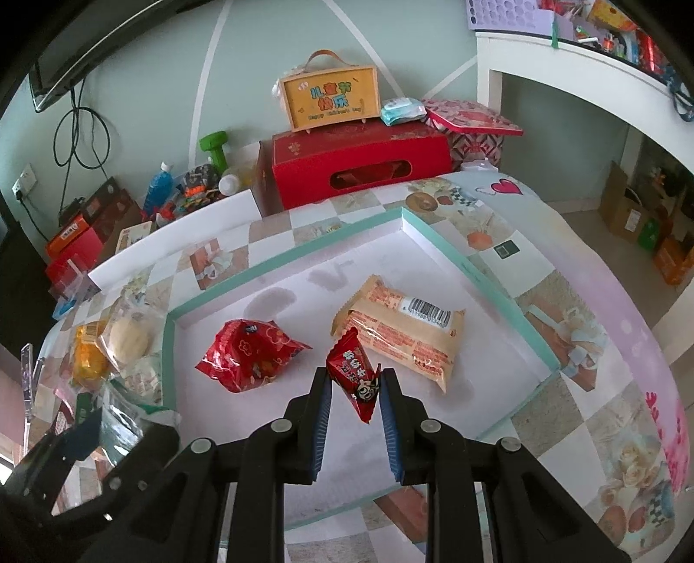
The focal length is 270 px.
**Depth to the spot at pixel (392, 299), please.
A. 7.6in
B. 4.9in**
A. 7.6in

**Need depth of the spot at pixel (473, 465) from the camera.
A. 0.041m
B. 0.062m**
B. 0.062m

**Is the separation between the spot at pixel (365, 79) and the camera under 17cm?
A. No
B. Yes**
A. No

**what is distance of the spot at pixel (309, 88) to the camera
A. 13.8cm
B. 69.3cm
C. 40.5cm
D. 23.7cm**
C. 40.5cm

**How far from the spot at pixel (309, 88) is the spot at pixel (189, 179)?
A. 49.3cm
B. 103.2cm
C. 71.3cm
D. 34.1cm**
D. 34.1cm

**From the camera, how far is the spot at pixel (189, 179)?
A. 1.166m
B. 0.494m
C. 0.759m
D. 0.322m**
B. 0.494m

